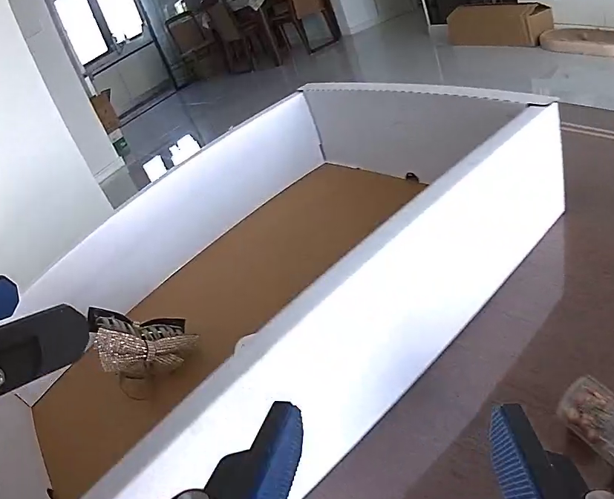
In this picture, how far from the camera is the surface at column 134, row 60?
Around 181.4 inches

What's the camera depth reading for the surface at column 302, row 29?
Around 150.9 inches

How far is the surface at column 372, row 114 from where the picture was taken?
Around 16.7 inches

